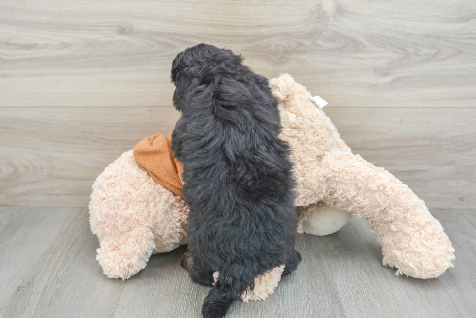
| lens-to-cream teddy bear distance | 26.7 inches |
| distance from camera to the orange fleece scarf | 25.9 inches |
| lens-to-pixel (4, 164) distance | 33.1 inches |
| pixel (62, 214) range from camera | 33.5 inches |
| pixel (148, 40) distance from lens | 29.9 inches |
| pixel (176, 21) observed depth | 29.6 inches |
